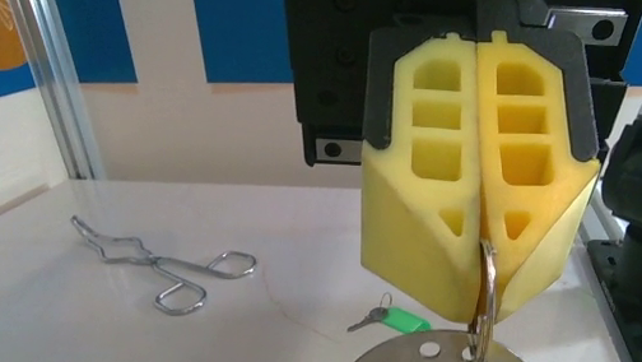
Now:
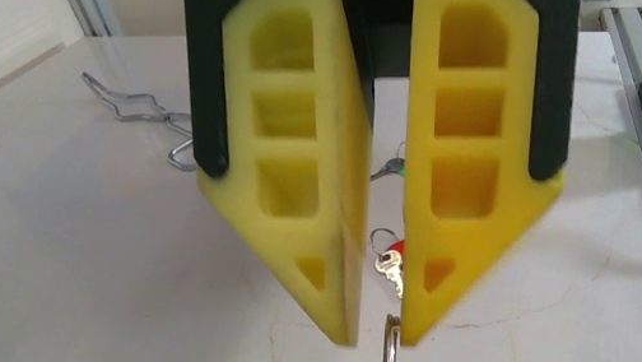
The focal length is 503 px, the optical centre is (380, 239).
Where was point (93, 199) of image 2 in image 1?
[75, 342]
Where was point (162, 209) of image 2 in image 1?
[148, 354]
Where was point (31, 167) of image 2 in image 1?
[8, 307]
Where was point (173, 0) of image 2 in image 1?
[160, 150]
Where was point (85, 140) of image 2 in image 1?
[68, 281]
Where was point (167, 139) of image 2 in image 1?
[154, 282]
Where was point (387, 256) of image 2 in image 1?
out of view
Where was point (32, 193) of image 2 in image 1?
[8, 334]
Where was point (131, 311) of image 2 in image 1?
out of view
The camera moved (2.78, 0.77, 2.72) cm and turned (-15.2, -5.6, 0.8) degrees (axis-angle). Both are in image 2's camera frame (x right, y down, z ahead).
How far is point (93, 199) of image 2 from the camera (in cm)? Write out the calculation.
Match in image 1: (75, 342)
Lens distortion: small
Corrected for the turn = (75, 342) rotated by (15.2, 5.6, -0.8) degrees = (144, 209)
Parallax in x = 144 - 93 = 51 px
Pixels from centre = 144 - 380 = -236 px
Depth = (focal length * move right - pixels from centre * move ahead) / parallax = (503 * 2.78 - (-236) * 2.72) / 51 = (1398.34 - (-641.92)) / 51 = 2040.26 / 51 = 40.0 cm
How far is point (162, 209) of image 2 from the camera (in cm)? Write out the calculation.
Match in image 1: (148, 354)
Lens distortion: small
Corrected for the turn = (148, 354) rotated by (15.2, 5.6, -0.8) degrees = (211, 219)
Parallax in x = 211 - 162 = 49 px
Pixels from centre = 211 - 380 = -169 px
Depth = (focal length * move right - pixels from centre * move ahead) / parallax = (503 * 2.78 - (-169) * 2.72) / 49 = (1398.34 - (-459.68)) / 49 = 1858.02 / 49 = 37.9 cm
